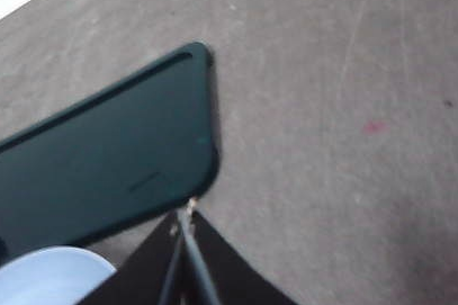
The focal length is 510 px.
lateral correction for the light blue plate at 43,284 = left
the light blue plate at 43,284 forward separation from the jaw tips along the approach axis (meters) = 0.165
